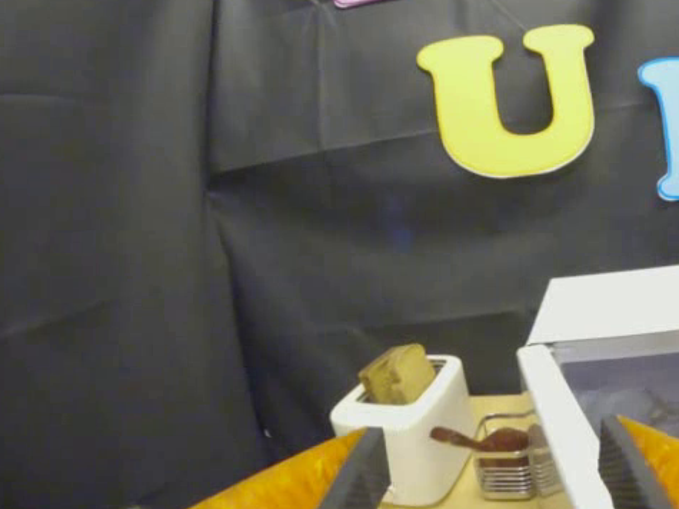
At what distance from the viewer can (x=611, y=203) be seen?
29.83 inches

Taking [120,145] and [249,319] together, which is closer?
[120,145]

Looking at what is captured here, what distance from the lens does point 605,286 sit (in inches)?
23.09

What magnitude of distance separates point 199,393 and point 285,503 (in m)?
0.876

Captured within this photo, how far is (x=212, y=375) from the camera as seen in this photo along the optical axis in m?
0.925

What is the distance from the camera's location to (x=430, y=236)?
0.879 meters

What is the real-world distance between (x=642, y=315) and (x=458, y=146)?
543 mm

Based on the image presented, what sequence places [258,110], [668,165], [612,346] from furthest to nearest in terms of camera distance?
[258,110] → [668,165] → [612,346]

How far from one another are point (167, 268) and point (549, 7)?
0.998 metres

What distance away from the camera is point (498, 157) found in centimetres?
82.7

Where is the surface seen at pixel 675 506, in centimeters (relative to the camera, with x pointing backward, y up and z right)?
(-7.0, -7.1, 7.1)

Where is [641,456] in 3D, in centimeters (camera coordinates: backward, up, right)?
(-9.7, -6.8, 7.9)

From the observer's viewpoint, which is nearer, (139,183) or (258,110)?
(139,183)

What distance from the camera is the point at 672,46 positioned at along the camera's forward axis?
2.191 feet

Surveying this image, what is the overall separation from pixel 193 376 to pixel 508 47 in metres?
1.004

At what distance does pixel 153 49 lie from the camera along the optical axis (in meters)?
0.862

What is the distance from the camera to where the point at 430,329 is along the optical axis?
2.943 ft

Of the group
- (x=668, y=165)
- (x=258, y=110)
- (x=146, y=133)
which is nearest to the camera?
(x=668, y=165)

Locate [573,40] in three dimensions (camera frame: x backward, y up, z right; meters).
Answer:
(-0.748, 0.503, 0.450)

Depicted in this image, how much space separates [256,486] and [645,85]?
97.2 centimetres

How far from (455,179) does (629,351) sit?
55.1 cm

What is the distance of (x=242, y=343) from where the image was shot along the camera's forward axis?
1.038 meters

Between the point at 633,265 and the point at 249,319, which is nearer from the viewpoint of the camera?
the point at 633,265
